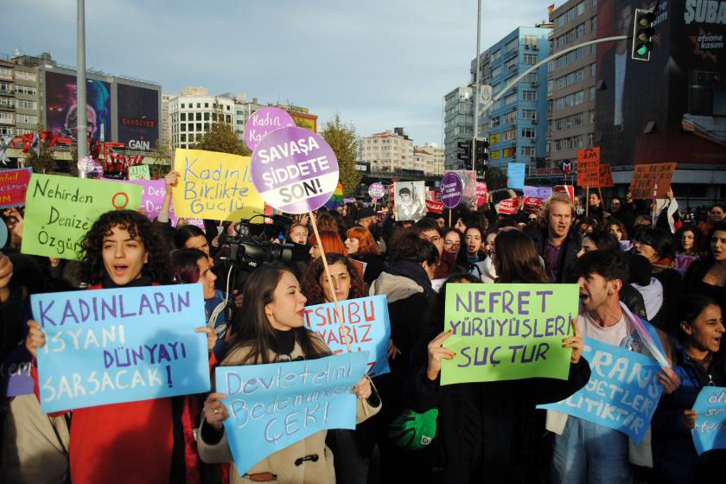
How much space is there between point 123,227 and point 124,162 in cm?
4745

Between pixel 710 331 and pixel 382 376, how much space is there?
2089 millimetres

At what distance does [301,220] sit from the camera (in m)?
7.86

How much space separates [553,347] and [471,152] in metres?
12.4

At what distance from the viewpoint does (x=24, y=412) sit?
9.72 feet

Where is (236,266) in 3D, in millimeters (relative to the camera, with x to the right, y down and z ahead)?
(-1154, 225, 4816)

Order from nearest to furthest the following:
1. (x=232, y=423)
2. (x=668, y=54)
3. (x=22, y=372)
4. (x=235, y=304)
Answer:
(x=232, y=423), (x=22, y=372), (x=235, y=304), (x=668, y=54)

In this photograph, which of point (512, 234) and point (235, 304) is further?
point (235, 304)

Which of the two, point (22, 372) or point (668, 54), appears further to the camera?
point (668, 54)

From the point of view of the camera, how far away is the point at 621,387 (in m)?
2.98

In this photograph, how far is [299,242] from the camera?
6477 millimetres

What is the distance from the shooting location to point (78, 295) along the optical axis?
252 cm

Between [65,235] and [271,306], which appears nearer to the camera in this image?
[271,306]

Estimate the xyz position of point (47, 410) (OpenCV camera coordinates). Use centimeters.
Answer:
(-146, 78, 245)

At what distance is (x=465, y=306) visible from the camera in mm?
2742

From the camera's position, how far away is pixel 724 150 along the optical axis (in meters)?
41.7

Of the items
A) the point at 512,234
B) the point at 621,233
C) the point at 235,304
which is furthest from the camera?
the point at 621,233

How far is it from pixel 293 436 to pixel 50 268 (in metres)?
3.92

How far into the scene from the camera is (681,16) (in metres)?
40.6

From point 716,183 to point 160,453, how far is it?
49462 millimetres

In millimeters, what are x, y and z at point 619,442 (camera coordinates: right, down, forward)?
(1466, 1145, 3023)

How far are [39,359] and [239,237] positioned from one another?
253cm

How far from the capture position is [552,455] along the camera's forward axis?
3260 millimetres
